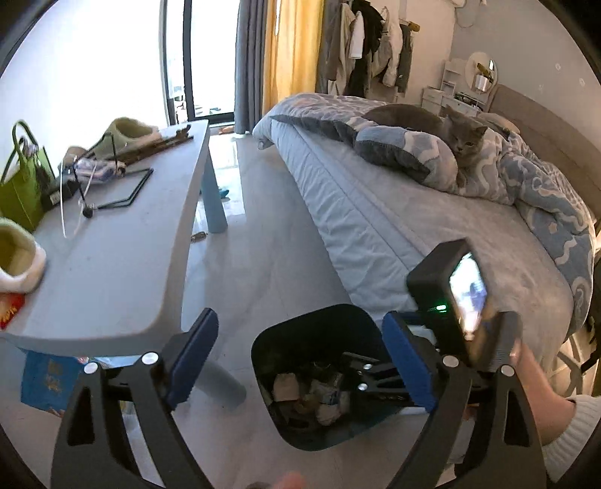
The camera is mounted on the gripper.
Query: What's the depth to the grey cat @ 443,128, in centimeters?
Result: Around 41.0 cm.
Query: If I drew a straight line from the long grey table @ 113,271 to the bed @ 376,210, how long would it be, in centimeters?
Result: Around 43.1 cm.
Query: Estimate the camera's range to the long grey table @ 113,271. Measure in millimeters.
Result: Around 209 mm.
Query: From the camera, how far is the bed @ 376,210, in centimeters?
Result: Around 41.4 cm.
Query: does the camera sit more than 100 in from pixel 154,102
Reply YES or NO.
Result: NO.
